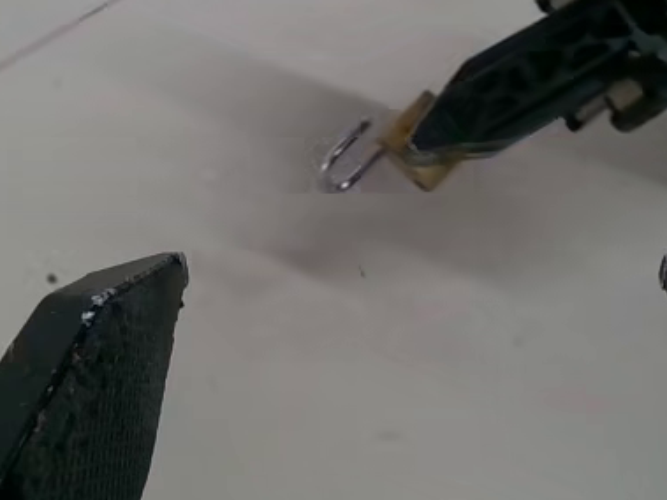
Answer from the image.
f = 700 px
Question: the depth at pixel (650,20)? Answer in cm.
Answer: It's 19.3 cm away.

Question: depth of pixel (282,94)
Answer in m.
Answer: Looks like 0.271 m.

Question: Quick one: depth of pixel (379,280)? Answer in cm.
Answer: The depth is 21.8 cm.

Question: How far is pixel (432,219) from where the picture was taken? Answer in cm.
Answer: About 23.8 cm from the camera.

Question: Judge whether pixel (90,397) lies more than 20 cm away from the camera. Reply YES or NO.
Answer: NO

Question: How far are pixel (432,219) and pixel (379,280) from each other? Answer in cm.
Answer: Close to 3.4 cm.

